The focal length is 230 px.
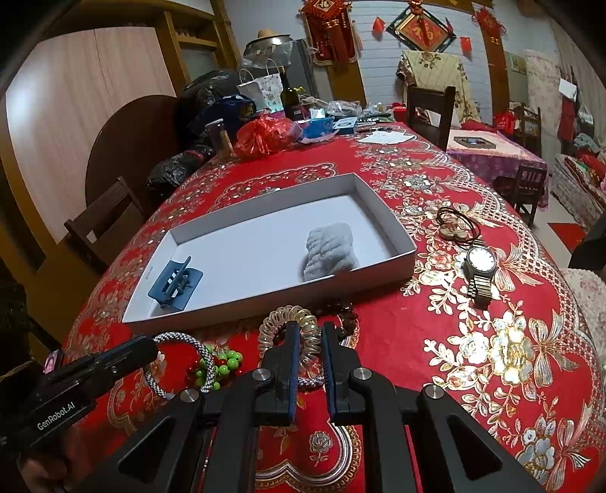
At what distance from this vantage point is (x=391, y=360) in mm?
161

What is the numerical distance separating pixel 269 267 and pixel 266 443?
0.189m

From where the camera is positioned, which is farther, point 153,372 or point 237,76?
point 237,76

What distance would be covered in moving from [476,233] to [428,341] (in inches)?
6.47

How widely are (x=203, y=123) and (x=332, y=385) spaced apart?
3.371ft

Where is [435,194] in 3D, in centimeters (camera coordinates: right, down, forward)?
(20.3, -11.7, 31.0)

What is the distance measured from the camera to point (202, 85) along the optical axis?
0.960 metres

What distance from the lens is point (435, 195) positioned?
1.014 feet

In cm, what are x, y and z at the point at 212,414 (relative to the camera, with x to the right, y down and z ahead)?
(-3.0, 4.7, 6.2)

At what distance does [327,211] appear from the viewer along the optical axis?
0.333 metres

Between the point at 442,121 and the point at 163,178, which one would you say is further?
the point at 163,178

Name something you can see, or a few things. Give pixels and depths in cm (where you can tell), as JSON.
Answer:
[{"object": "red floral tablecloth", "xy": [436, 334], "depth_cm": 16.4}, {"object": "white shallow cardboard tray", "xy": [402, 262], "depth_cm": 19.4}, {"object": "clear spiral coil hair tie", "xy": [280, 322]}]

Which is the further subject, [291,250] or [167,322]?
[291,250]

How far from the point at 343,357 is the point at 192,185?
31.60 inches

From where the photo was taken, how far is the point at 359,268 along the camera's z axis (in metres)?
0.191

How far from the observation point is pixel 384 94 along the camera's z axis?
2.005m

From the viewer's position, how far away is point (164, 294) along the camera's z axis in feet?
0.803

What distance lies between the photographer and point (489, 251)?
188 millimetres
